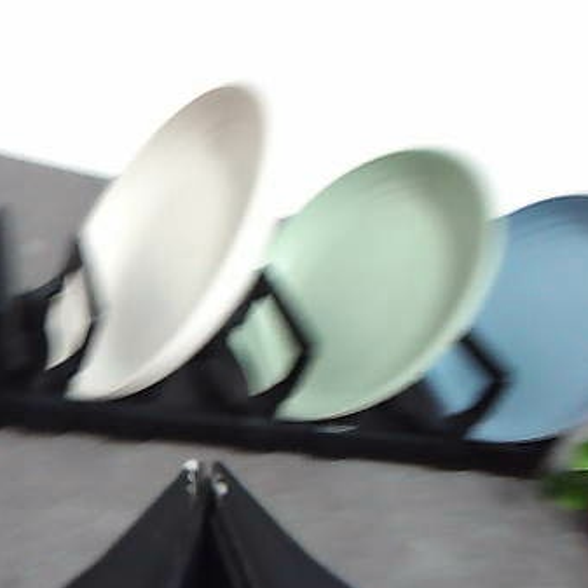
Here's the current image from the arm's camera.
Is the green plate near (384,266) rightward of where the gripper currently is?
Yes

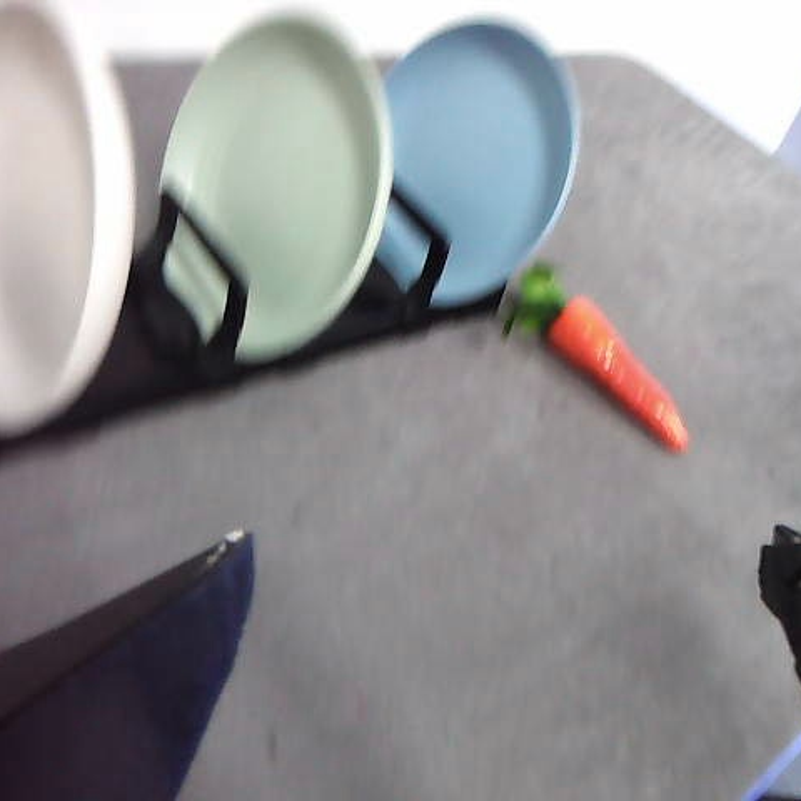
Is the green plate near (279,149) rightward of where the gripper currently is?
No

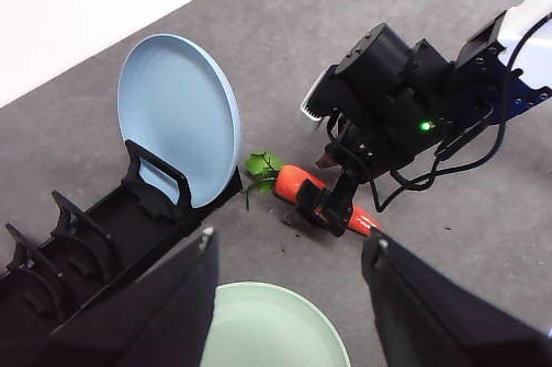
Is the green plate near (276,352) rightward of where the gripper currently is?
No

